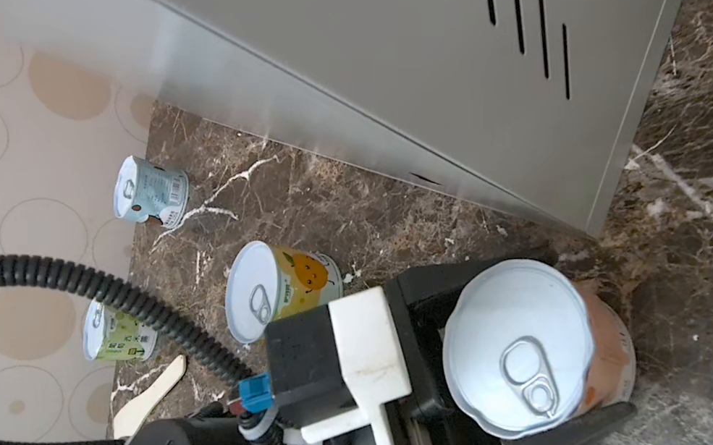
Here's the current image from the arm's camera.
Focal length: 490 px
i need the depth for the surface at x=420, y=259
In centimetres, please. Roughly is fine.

35cm

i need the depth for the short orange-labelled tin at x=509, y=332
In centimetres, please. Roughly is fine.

21cm

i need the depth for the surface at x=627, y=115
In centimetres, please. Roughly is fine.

24cm

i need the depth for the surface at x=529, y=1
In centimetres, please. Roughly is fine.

17cm

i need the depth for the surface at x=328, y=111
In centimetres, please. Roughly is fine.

15cm

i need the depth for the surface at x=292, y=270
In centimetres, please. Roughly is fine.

38cm

